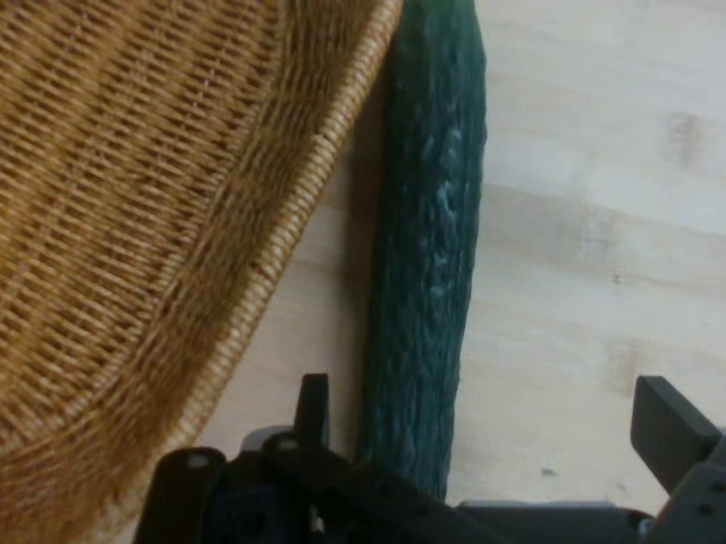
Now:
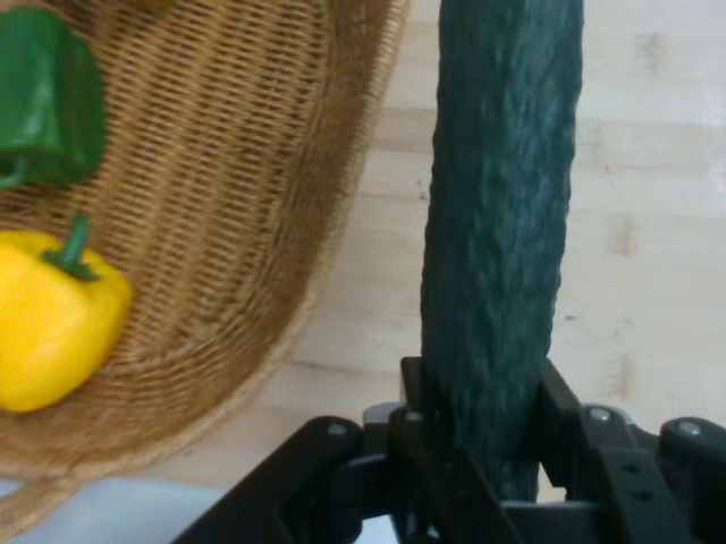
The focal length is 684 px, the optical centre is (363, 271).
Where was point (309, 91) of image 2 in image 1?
[244, 114]
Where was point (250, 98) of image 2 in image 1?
[162, 110]
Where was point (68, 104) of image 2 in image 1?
out of view
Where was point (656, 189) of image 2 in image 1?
[674, 315]
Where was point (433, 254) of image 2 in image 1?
moved
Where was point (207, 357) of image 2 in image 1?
[34, 467]
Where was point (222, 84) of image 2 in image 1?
[128, 87]
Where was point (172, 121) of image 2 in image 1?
[50, 125]
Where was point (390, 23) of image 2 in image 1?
[369, 42]
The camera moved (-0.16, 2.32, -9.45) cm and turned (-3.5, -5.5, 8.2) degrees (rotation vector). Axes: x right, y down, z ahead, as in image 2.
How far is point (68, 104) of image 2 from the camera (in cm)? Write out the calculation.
In image 1: out of view, so can't triangulate
Estimated depth ≈ 33.5 cm
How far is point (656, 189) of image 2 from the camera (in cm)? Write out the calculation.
In image 1: (674, 315)
Lens distortion: small
Without the rotation = (674, 315) rotated by (3.5, 5.5, -8.2) degrees = (757, 223)
Parallax in x = 757 - 656 = 101 px
Pixels from centre = 757 - 363 = 394 px
Depth = (focal length × move right - pixels from centre × move ahead) / parallax = (684 × (-0.16) - 394 × (-9.45)) / 101 = (-109.44 - (-3723.3)) / 101 = 3613.86 / 101 = 35.8 cm
